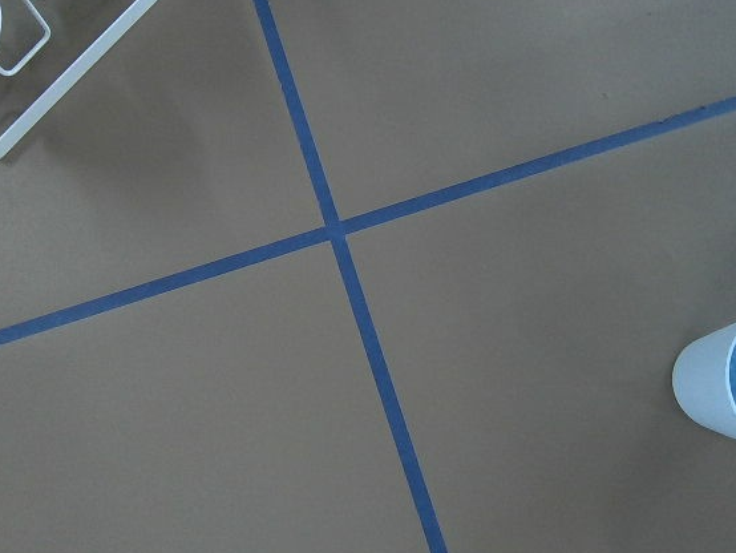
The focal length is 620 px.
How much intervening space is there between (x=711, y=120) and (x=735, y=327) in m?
0.164

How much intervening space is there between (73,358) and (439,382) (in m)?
0.235

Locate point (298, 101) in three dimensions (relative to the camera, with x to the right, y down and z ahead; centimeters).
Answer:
(-4.8, -12.1, 42.8)

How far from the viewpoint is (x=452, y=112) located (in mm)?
424

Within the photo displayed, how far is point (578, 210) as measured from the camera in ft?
1.341

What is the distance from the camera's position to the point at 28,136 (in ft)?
1.405

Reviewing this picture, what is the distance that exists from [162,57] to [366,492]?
0.326m

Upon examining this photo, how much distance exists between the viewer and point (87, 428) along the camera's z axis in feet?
1.285

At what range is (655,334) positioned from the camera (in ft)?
1.291

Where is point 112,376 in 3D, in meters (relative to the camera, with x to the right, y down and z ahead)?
(-0.163, 0.064, 0.397)

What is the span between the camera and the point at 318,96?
16.86 inches

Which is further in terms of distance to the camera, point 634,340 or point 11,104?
point 11,104

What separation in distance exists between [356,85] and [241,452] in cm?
25.6

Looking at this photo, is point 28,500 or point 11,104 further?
point 11,104

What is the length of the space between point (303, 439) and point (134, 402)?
0.361 feet

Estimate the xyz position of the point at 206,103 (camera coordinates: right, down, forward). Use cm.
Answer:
(-11.2, -12.0, 43.0)

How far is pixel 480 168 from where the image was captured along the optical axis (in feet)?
1.364

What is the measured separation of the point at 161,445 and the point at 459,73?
1.036 ft

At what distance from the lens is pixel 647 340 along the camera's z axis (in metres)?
0.393

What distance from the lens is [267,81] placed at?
43.1cm

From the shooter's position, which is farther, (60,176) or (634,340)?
(60,176)
